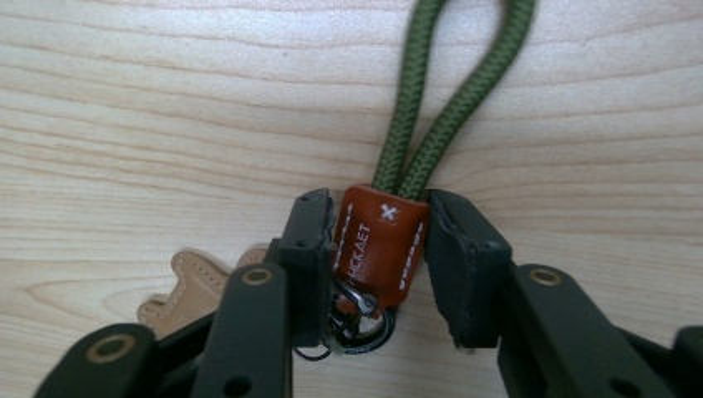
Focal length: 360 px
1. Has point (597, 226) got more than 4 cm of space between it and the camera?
yes
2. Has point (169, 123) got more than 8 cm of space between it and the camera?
yes
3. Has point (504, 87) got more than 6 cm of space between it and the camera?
yes
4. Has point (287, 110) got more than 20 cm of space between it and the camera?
no
